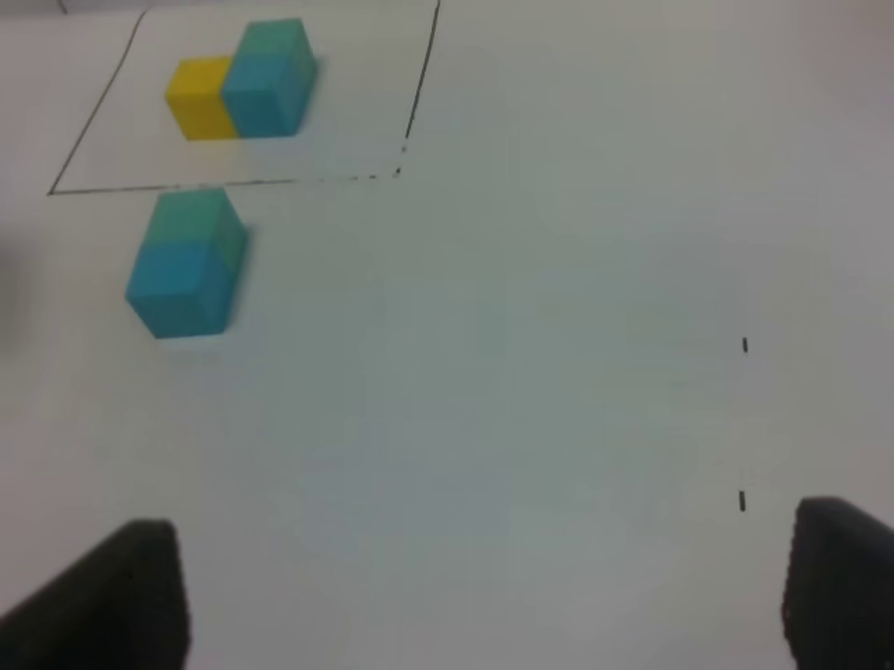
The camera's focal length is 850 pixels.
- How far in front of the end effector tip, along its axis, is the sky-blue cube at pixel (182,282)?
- approximately 13.7in
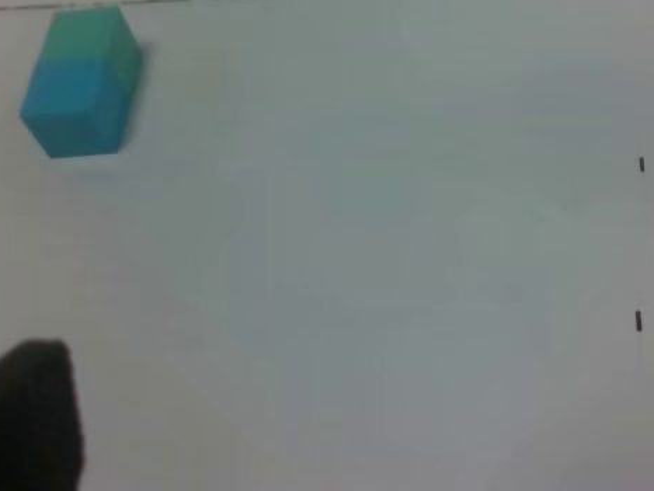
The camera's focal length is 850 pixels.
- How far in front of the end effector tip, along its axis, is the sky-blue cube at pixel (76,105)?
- approximately 13.6in
